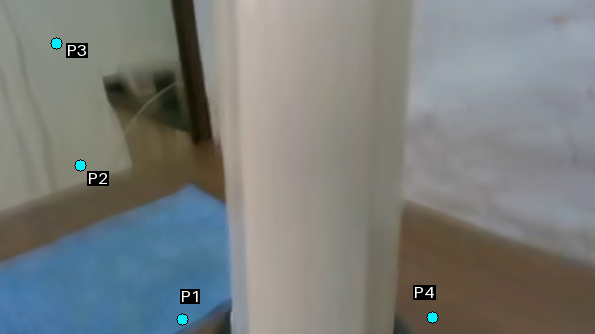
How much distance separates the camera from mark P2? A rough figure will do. Approximately 164 cm
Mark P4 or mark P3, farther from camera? Mark P3
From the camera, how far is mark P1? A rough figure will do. Approximately 44 cm
